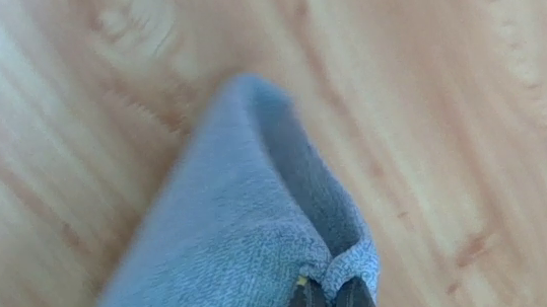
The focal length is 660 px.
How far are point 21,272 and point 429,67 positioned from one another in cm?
26.3

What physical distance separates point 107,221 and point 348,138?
0.484ft

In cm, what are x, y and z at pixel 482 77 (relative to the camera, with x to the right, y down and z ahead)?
(13.6, -4.9, 42.2)

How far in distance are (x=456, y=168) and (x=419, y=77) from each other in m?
0.07

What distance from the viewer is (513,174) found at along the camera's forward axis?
45.0 centimetres

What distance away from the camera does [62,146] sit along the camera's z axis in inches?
13.76

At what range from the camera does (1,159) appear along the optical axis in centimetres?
34.2

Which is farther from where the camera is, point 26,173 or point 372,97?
point 372,97

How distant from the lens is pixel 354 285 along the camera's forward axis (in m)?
0.13

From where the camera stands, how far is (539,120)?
1.462ft

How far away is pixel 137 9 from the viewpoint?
34.6cm

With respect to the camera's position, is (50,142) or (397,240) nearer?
(50,142)

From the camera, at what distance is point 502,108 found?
43.3 cm

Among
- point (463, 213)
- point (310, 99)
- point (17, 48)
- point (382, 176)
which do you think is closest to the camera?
point (17, 48)

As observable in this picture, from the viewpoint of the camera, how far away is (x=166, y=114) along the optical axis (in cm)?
36.3

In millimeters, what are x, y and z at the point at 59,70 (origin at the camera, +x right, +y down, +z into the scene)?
(-104, -40, 341)

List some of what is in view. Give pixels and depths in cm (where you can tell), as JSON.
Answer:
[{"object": "napkin", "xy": [213, 267]}, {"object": "table", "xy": [533, 63], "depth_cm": 43.2}]
